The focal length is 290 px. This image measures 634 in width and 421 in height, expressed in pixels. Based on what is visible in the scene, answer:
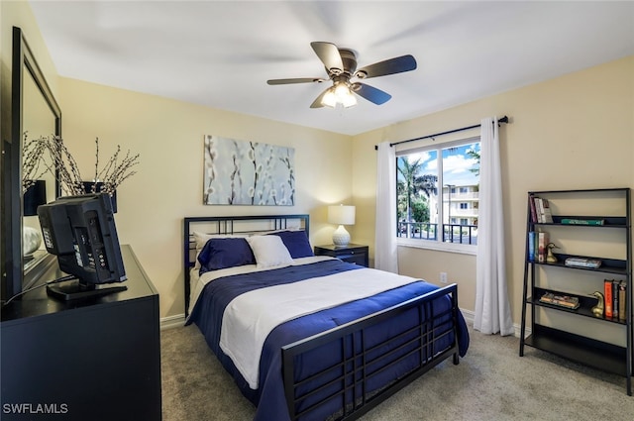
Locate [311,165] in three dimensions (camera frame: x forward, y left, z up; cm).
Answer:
(432, 8, 67)

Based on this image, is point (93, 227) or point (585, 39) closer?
point (93, 227)

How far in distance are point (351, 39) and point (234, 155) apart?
2046 mm

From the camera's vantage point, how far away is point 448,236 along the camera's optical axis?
3.67 meters

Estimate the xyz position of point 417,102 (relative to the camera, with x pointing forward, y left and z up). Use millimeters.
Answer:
(3297, -1157, 1242)

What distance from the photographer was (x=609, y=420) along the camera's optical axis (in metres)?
1.76

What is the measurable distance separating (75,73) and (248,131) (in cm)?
172

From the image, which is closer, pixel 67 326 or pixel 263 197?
pixel 67 326

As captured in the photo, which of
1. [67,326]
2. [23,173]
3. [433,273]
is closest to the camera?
[67,326]

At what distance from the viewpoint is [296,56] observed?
2.29m

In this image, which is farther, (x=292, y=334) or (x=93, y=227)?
(x=292, y=334)

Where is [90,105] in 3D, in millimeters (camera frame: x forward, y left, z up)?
(2770, 2187, 1015)

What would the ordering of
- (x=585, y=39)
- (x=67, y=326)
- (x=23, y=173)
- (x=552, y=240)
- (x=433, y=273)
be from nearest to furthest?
(x=67, y=326)
(x=23, y=173)
(x=585, y=39)
(x=552, y=240)
(x=433, y=273)

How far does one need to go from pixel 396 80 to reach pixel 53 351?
2950 millimetres

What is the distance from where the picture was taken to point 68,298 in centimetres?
108

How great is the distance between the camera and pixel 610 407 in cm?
188

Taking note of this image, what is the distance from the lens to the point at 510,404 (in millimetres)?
1904

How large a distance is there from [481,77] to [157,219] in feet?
11.7

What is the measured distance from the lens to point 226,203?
352cm

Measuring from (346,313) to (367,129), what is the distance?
3.30 m

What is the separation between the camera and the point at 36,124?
5.36 ft

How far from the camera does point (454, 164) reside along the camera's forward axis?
358 cm

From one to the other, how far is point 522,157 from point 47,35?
4141 mm
